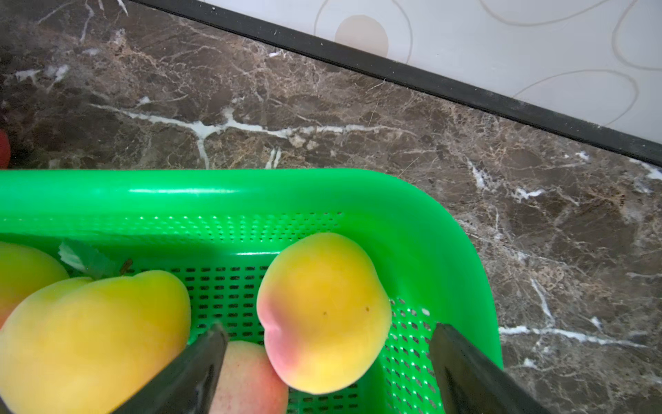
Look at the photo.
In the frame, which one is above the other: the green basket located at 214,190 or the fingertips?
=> the green basket located at 214,190
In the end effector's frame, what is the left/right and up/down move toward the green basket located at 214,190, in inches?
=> 2.1 left, 1.9 up
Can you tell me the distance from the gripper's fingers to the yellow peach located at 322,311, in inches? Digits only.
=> 0.7
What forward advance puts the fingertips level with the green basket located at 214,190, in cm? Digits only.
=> 3.2
